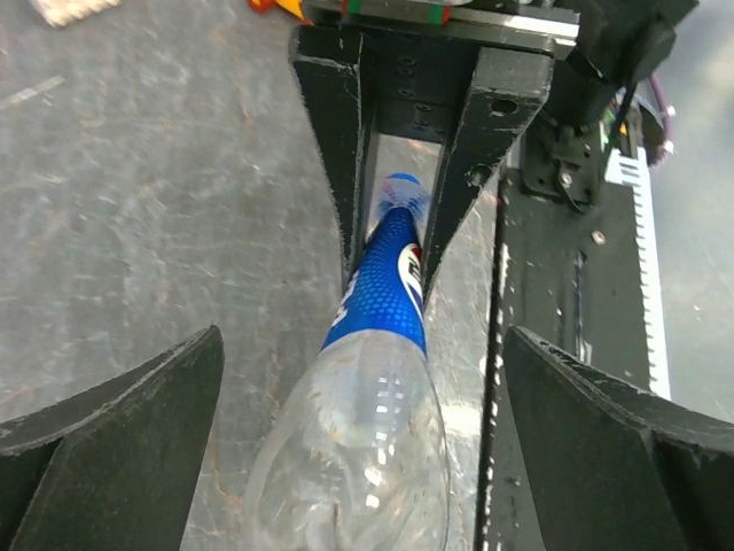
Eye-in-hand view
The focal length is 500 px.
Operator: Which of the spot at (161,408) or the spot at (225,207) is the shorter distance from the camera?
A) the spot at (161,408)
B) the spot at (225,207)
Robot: A
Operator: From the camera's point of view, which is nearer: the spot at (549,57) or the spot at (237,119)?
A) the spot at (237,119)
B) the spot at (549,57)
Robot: B
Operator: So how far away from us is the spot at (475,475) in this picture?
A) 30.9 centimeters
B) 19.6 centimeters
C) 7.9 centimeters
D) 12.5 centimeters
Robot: A
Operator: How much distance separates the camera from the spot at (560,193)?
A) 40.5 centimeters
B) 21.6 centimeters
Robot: A
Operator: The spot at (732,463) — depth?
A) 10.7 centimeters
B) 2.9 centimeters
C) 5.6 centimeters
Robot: C
